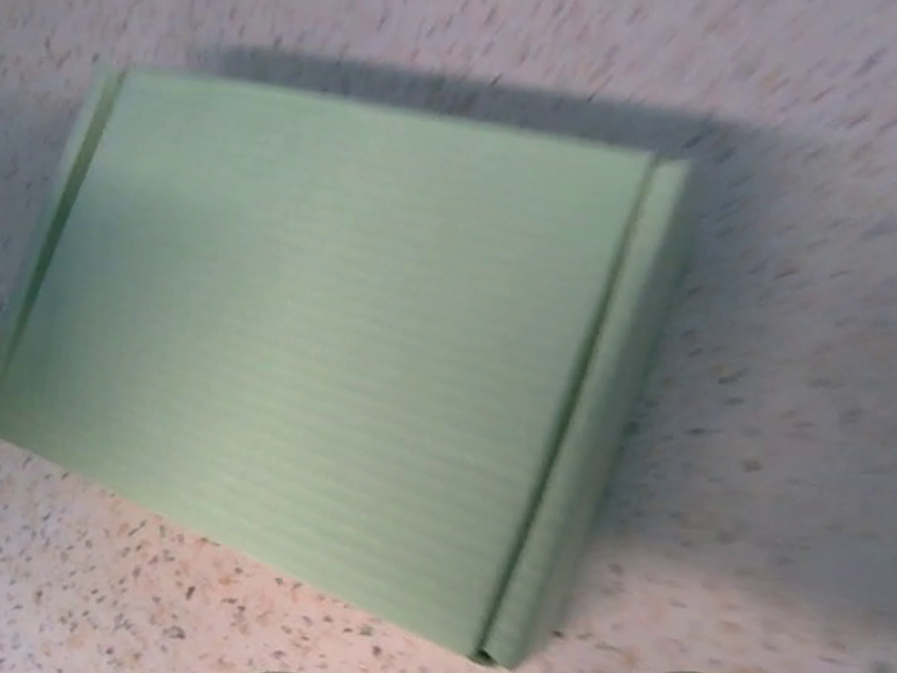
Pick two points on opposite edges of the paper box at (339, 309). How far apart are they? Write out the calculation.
Physical size ~ 10.0 cm
Endpoints: (251, 555), (412, 110)
Size in pixels = sqrt((412 - 251)**2 + (555 - 110)**2) = 473 px
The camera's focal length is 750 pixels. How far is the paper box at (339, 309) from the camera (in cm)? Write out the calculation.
Depth = focal length * physical size / size in pixels = 750 * 10.0 / 473 = 15.9 cm
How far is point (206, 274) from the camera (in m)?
0.171
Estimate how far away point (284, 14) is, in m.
0.228
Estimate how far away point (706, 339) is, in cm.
17.2
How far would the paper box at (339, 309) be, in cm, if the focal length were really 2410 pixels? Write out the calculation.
Depth = focal length * physical size / size in pixels = 2410 * 10.0 / 473 = 51.0 cm
